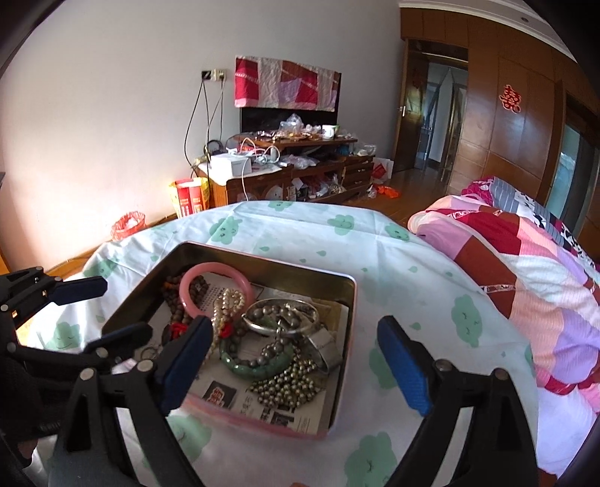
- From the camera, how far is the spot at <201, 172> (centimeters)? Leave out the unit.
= 129.6
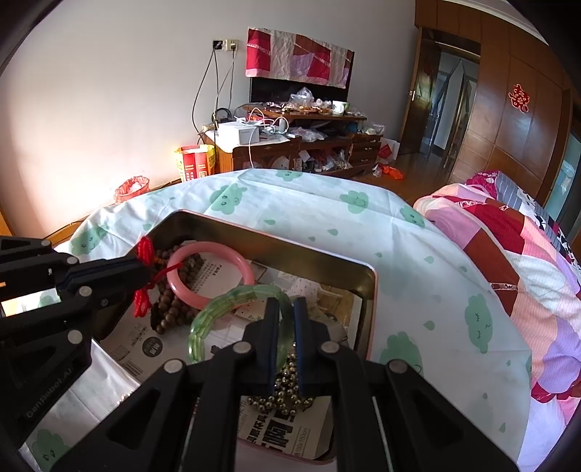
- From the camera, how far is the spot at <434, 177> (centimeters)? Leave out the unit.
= 233.4
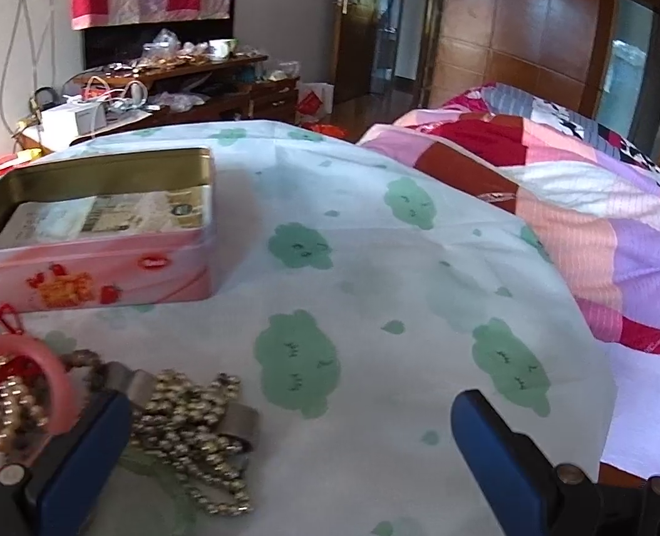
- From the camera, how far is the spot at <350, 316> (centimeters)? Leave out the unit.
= 21.9
